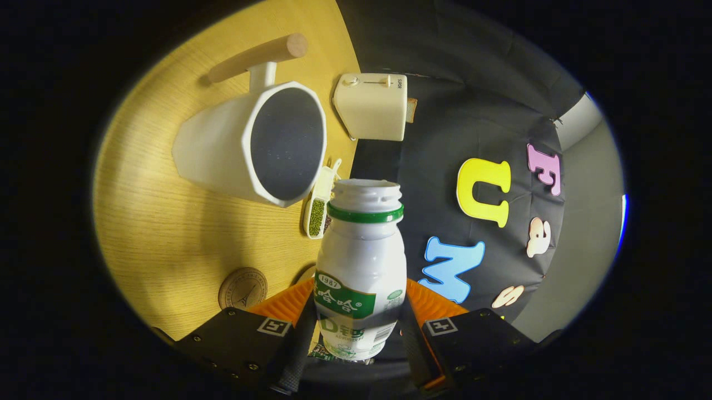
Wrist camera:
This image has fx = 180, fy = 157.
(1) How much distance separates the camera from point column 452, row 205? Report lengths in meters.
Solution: Approx. 0.713 meters
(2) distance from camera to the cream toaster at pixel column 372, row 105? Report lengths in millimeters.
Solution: Approx. 342 millimeters
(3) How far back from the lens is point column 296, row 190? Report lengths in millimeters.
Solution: Approx. 111 millimeters
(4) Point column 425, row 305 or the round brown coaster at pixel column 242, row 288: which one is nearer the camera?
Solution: Point column 425, row 305
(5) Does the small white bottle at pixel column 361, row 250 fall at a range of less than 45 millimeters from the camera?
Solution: No
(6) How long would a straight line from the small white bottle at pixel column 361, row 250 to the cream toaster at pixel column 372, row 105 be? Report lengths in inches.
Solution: Approx. 15.0 inches
